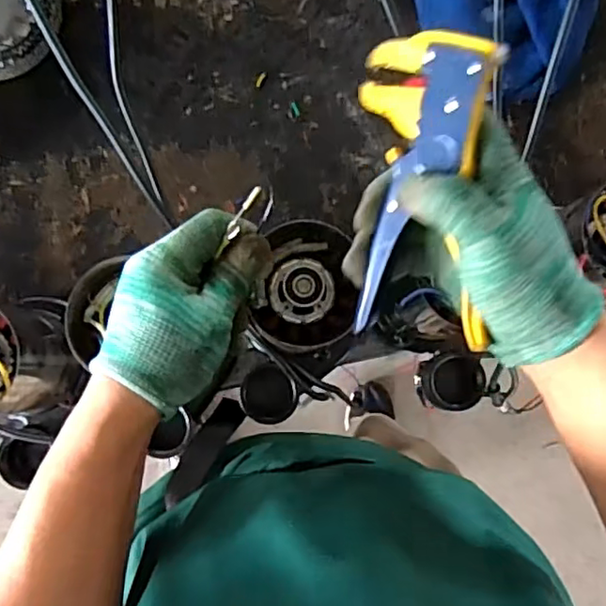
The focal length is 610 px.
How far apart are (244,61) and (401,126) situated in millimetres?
342

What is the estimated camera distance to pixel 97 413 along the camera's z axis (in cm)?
34.1

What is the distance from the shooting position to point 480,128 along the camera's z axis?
333 millimetres

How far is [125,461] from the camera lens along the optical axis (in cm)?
34.3

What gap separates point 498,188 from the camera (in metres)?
0.322

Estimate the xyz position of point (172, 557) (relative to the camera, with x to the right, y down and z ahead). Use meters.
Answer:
(-0.077, 0.150, 0.351)

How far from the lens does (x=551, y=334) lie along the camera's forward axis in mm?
313

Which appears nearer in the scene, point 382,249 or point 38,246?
point 382,249

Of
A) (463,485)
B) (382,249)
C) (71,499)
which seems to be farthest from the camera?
(463,485)

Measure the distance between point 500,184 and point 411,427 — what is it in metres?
1.069

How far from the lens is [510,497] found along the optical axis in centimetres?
126.4

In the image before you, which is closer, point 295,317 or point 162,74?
point 295,317

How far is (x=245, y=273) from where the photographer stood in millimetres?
387

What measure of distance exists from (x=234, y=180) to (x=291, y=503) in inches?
14.24

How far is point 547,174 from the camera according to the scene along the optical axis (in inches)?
24.65

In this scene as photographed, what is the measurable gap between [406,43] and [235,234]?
0.472ft

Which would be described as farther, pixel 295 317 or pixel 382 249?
pixel 295 317

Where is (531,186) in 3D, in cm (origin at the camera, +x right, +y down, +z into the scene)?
(12.0, -6.0, 32.3)

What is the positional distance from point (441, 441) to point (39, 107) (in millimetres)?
1023

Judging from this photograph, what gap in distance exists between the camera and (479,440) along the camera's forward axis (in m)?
1.289

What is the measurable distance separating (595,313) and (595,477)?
0.102 metres

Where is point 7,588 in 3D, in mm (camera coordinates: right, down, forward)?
(-156, 151, 315)

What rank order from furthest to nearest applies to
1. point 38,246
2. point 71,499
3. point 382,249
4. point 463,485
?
point 38,246, point 463,485, point 382,249, point 71,499
